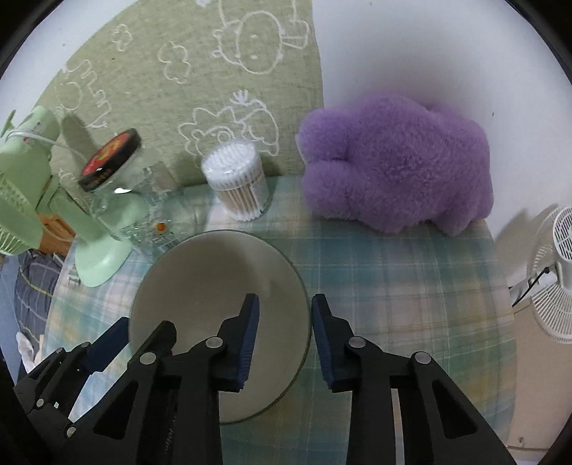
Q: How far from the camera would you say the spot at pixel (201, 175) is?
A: Roughly 288 millimetres
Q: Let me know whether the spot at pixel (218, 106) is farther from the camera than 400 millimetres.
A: No
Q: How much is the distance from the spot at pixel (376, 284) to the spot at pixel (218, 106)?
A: Roughly 246 millimetres
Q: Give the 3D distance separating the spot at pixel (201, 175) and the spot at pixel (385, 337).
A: Roughly 298 millimetres
